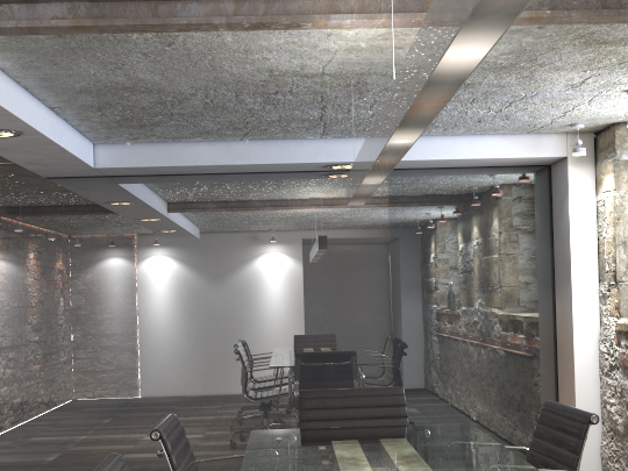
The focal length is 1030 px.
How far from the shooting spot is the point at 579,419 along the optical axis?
136 inches

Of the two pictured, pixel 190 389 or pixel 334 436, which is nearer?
pixel 334 436

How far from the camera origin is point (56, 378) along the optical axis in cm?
617

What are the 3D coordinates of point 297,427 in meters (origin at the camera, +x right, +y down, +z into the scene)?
(-0.10, 1.16, 6.18)

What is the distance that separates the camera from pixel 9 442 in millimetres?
6138

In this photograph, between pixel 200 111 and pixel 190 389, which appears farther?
pixel 190 389

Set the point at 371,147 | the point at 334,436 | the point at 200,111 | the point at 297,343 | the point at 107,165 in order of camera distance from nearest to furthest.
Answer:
the point at 371,147, the point at 334,436, the point at 200,111, the point at 107,165, the point at 297,343

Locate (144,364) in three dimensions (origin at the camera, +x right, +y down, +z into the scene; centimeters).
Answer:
(-102, 78, 618)

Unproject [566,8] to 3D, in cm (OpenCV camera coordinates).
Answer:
(76, -68, 312)

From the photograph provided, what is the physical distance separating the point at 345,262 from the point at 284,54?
2567mm

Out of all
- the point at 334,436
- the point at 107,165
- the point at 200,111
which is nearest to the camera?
the point at 334,436

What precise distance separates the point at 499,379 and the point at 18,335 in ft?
9.55

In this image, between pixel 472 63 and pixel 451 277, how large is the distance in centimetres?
460

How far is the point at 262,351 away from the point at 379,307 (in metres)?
0.76

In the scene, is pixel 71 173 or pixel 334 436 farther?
pixel 71 173

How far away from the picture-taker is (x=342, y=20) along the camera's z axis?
307 cm

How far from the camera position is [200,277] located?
623 cm

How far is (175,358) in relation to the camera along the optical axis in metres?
6.19

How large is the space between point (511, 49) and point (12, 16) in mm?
1798

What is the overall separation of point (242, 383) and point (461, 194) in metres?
1.75

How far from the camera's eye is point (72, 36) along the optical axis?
352 cm

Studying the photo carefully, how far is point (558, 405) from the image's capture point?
371cm

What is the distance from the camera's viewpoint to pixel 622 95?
15.9 ft
